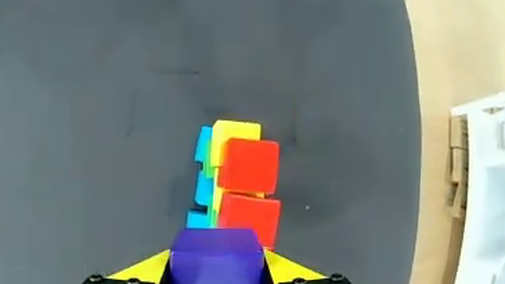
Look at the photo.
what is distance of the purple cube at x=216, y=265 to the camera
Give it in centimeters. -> 8 cm
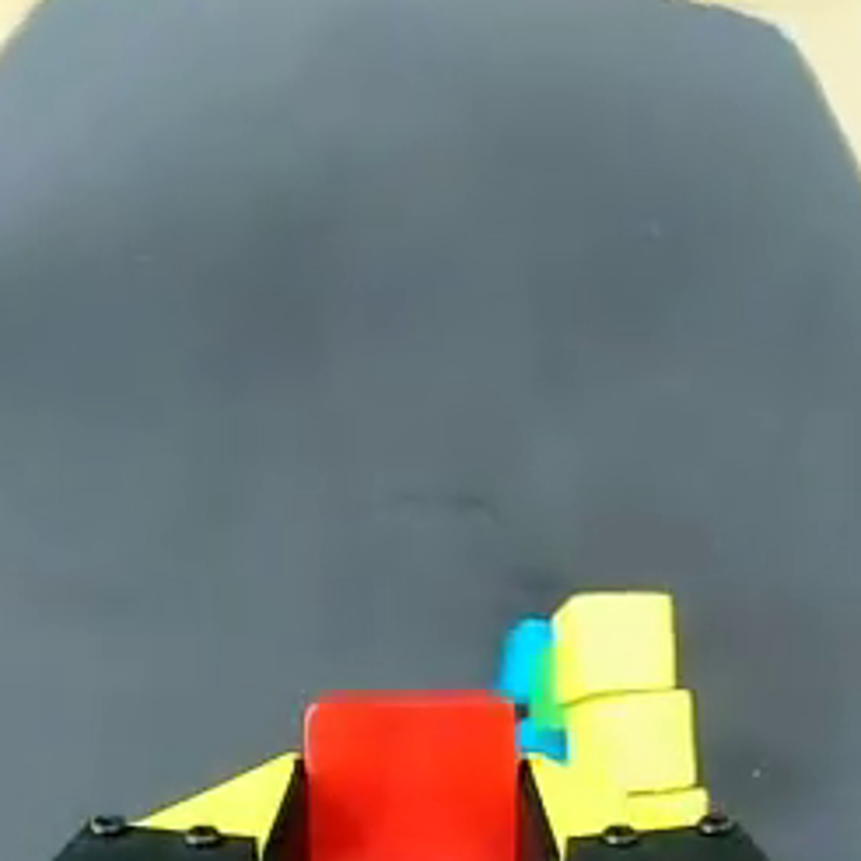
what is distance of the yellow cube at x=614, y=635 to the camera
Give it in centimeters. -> 22 cm
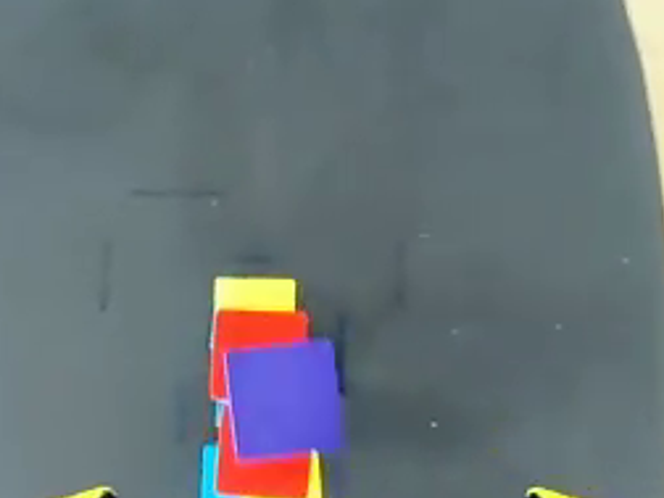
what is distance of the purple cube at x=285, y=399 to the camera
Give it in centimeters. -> 18 cm
